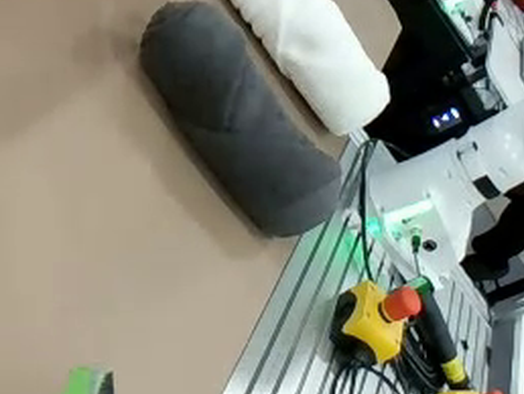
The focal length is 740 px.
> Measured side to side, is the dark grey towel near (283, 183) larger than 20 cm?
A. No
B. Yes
A. No
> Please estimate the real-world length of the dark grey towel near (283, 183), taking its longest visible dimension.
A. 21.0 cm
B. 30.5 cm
A. 21.0 cm
